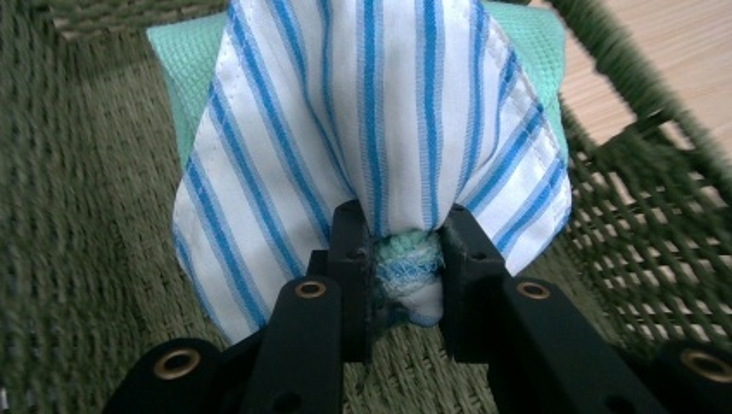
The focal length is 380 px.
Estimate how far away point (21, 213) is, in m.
0.152
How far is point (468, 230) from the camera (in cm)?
8.8
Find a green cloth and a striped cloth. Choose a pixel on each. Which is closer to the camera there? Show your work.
Green cloth: pixel (187, 42), depth: about 10.8 cm
Striped cloth: pixel (375, 107), depth: about 8.3 cm
Comparison: 8.3 < 10.8
Closer to the camera: striped cloth
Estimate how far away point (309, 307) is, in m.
0.067
